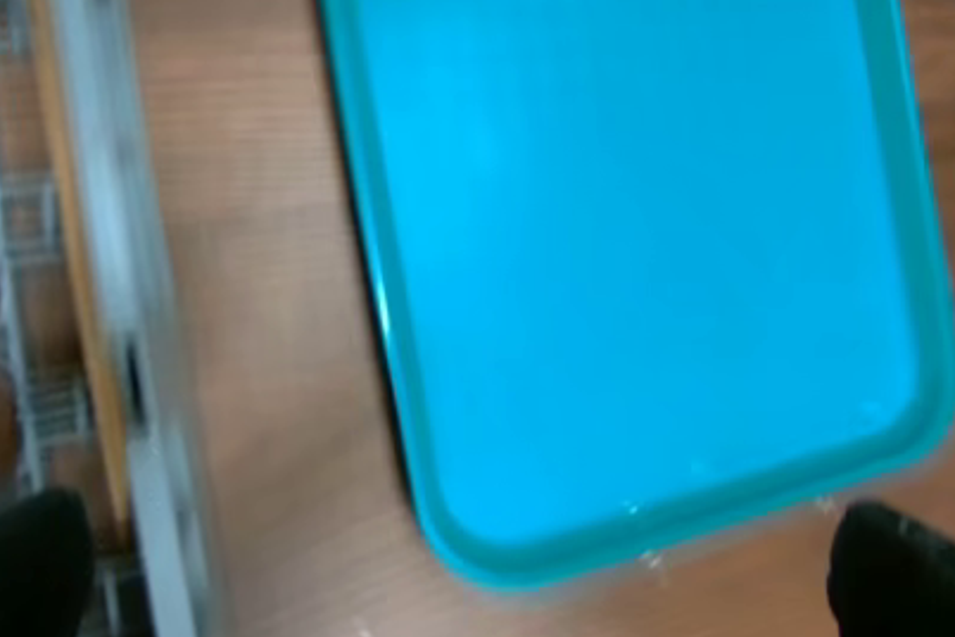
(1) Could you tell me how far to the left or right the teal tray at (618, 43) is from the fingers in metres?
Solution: Right 0.072 meters.
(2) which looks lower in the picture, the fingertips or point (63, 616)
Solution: Point (63, 616).
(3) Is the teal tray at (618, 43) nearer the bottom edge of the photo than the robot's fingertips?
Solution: No.
